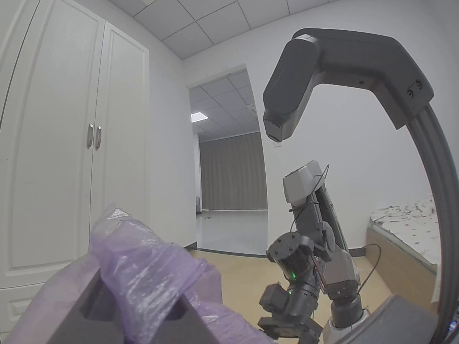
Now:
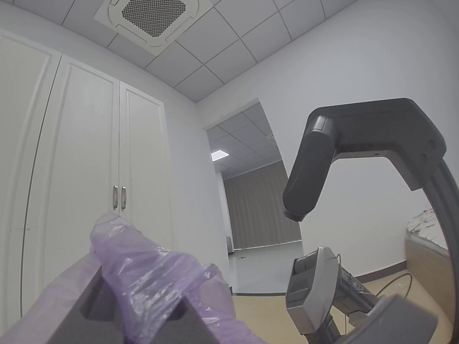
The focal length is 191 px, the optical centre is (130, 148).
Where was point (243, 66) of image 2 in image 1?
[235, 30]
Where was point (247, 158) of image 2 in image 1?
[225, 124]
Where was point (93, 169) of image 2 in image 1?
[69, 105]
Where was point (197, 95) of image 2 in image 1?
[184, 52]
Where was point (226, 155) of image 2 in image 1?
[205, 118]
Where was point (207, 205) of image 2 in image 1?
[181, 161]
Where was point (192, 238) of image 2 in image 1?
[163, 191]
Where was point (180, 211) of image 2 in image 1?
[154, 163]
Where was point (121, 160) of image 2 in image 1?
[99, 100]
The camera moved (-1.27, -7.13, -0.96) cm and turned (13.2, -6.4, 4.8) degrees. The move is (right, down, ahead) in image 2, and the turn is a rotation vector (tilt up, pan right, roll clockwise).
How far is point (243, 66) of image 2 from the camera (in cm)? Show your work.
Same point in image 1: (235, 30)
Lens distortion: too large to triangulate
Depth by eye ≈ 239.3 cm
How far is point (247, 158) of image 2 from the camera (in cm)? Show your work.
Same point in image 1: (225, 124)
Lens distortion: too large to triangulate
Depth by eye ≈ 537.8 cm
